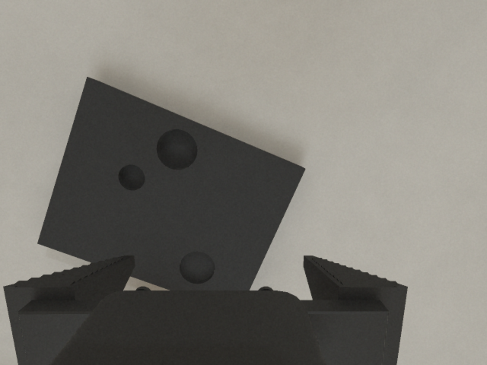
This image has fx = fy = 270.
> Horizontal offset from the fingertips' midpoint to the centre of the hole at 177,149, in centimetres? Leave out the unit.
5.6
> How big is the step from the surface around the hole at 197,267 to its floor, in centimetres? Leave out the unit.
0.4
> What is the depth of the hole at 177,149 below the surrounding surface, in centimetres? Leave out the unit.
0.8
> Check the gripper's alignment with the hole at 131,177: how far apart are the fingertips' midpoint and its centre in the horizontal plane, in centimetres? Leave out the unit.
6.5
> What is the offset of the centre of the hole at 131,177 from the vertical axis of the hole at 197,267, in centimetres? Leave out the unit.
7.4
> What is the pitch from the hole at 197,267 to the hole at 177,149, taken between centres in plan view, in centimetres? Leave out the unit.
8.0
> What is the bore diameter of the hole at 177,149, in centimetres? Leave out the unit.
2.5
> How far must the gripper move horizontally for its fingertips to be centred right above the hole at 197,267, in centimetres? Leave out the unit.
3.7
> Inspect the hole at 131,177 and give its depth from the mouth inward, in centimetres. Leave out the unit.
0.6
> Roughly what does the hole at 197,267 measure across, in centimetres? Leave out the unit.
2.4
